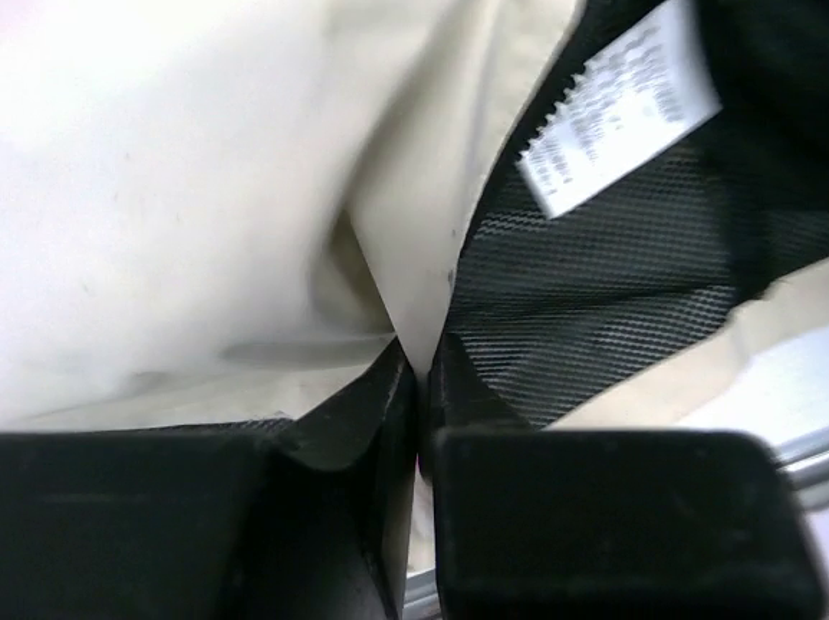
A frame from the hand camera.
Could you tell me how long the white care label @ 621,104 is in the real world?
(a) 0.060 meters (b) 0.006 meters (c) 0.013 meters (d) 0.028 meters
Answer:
a
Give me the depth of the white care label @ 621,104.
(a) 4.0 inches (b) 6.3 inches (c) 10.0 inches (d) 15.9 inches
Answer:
b
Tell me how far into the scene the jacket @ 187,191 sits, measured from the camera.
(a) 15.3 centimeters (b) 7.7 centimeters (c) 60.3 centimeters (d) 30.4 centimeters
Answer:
a
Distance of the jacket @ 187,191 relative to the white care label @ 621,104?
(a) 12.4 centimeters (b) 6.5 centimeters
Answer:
a
